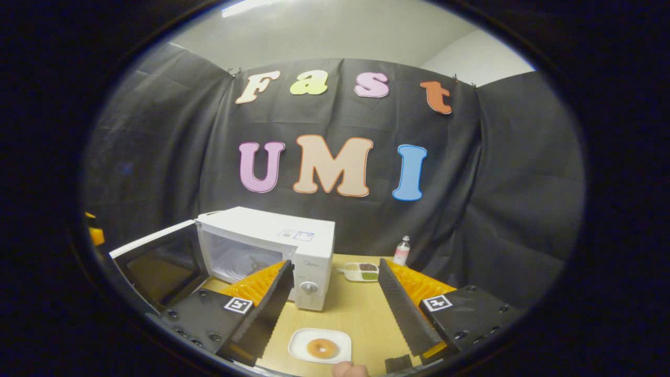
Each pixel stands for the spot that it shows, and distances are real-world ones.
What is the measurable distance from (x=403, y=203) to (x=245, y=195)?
848mm

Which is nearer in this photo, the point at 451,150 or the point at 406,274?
the point at 406,274

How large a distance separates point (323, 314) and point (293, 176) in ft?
2.282

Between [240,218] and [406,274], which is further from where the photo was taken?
[240,218]

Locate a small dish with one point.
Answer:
(361, 271)

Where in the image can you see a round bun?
(322, 348)

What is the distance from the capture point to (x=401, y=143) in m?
0.761

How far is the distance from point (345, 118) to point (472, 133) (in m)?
0.752

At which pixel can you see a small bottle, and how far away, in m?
[401, 250], 0.673 m

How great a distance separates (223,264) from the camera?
0.461 meters

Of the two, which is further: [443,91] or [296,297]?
[443,91]

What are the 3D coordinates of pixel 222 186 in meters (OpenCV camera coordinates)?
(-0.677, -0.038, 0.843)

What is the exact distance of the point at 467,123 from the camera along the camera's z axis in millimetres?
676

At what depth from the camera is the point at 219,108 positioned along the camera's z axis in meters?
0.798

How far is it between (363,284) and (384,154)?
2.205 feet

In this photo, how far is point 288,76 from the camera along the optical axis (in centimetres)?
78.1

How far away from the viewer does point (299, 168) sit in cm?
81.4

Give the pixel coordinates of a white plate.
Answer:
[301,345]

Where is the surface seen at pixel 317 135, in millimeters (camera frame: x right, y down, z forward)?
(-85, -315, 791)

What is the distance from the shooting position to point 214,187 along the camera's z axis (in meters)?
0.846

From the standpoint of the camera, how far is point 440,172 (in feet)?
2.480
